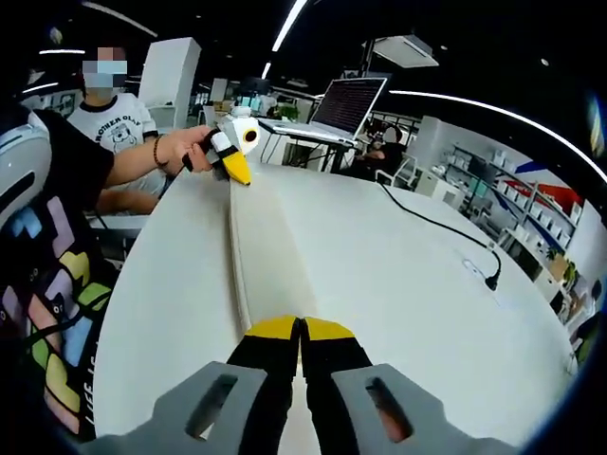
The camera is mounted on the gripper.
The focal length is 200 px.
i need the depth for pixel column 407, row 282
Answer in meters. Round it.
Around 0.24 m.
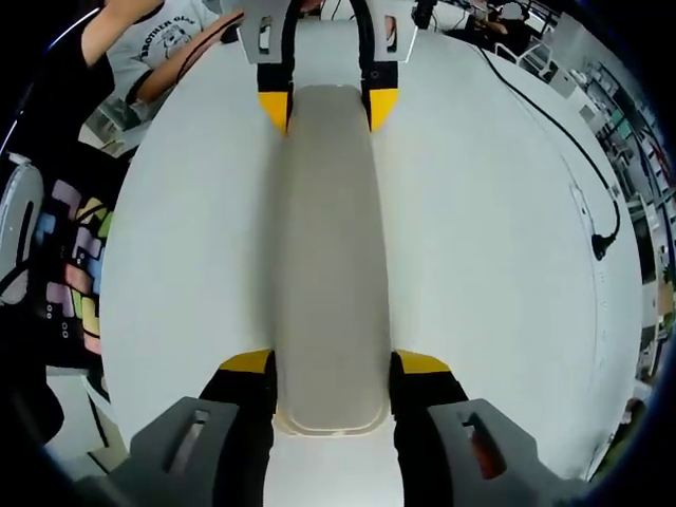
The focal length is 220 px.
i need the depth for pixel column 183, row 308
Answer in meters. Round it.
Around 0.13 m.
